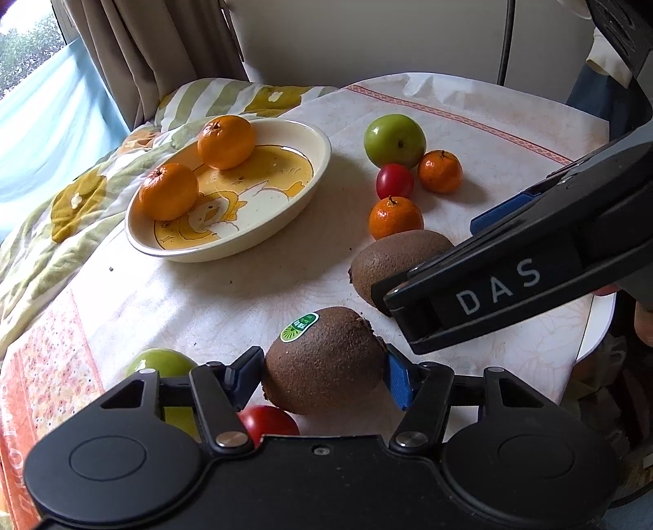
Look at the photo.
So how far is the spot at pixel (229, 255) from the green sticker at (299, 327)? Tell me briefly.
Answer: My estimate is 10.4 cm.
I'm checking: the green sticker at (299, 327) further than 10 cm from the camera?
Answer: yes
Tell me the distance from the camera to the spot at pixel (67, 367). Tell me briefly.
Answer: That's 19.2 cm.
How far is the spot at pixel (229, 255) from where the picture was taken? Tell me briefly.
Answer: Its depth is about 21.2 cm.
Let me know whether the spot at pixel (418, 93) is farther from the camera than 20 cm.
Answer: yes
